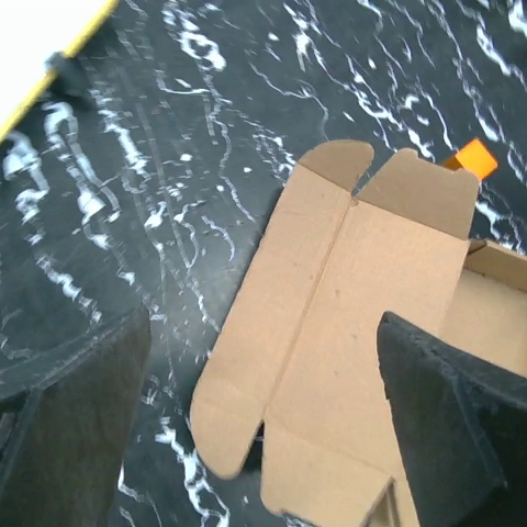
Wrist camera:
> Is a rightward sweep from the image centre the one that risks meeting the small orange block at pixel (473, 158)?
Yes
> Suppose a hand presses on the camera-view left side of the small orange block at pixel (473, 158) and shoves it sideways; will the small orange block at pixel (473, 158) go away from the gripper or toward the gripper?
Away from the gripper
